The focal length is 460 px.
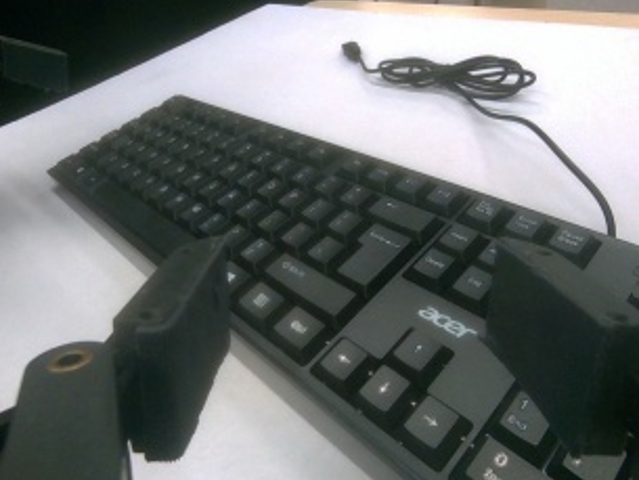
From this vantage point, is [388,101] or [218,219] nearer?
[218,219]

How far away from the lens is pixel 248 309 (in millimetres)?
195

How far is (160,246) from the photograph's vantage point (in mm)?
244

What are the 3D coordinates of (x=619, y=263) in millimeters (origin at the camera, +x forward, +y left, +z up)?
(175, -115, -9)

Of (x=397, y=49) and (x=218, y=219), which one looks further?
(x=397, y=49)

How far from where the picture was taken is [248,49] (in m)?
0.516

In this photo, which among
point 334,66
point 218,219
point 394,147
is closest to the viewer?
point 218,219

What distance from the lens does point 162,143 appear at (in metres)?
0.328

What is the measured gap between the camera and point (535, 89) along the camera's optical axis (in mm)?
331

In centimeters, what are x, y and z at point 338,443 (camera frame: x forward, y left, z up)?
(16.5, -0.7, -7.4)

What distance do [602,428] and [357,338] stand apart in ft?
0.359

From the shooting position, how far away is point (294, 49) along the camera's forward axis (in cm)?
48.8

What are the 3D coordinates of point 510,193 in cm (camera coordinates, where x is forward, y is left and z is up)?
(25.0, -10.5, 2.5)

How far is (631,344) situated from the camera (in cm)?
6.7

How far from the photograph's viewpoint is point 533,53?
14.75 inches

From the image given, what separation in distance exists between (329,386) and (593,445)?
0.103 metres

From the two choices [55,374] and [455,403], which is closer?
[55,374]

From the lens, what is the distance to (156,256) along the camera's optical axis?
243mm

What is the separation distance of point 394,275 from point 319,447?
75mm

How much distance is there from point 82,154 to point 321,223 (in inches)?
8.91

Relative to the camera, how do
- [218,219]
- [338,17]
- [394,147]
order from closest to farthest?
[218,219], [394,147], [338,17]

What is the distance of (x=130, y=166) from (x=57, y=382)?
0.280 m

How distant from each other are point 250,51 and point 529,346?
498 millimetres
